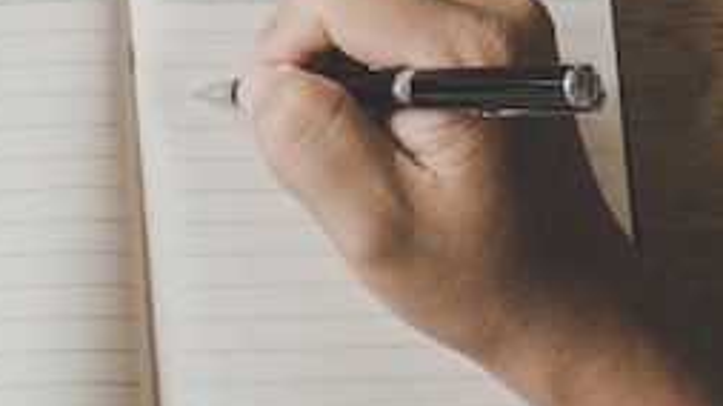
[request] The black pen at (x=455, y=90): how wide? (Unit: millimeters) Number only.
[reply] 12
